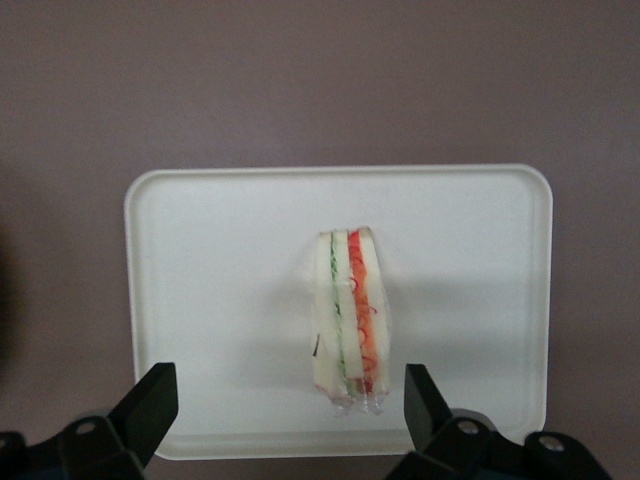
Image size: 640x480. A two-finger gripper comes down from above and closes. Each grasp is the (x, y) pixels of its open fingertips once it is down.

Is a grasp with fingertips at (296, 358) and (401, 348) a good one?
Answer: Yes

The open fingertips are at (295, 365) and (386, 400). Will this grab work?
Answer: Yes

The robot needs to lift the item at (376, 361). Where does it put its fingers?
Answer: [[302, 313], [397, 315]]

